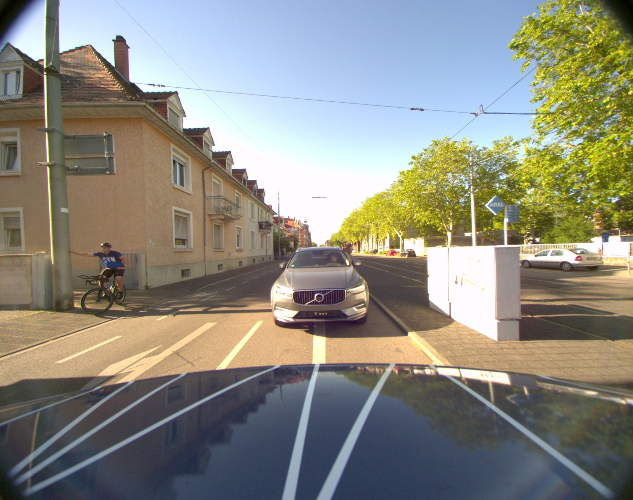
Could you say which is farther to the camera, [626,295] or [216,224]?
[216,224]

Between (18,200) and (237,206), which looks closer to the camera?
(18,200)

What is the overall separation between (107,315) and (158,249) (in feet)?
14.7

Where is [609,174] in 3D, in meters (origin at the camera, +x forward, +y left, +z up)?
(13.11, -17.23, 4.57)

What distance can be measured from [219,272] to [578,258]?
2279 centimetres

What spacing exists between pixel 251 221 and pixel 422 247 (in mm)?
32938

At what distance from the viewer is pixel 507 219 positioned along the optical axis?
23631 mm

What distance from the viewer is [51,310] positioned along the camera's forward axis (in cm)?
574

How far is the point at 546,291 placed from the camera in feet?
24.2

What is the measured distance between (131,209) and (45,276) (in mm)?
4153

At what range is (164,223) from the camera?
34.5 feet

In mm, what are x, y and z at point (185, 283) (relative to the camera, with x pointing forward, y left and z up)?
(11789, 6983, -1620)

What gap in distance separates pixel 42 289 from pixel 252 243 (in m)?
19.0

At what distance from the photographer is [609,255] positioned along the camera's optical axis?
15.0m

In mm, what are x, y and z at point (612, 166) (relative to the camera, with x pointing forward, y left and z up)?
(13701, -18167, 5290)

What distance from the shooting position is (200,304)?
24.5 ft

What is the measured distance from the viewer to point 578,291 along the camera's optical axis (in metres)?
7.30

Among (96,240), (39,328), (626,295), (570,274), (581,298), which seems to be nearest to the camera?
(39,328)

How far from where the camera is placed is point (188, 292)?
9643mm

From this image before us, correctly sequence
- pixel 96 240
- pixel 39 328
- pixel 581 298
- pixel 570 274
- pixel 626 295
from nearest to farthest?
pixel 39 328 → pixel 581 298 → pixel 626 295 → pixel 96 240 → pixel 570 274

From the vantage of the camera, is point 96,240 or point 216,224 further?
point 216,224

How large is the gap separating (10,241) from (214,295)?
9.34m

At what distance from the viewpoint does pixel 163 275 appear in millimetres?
10260
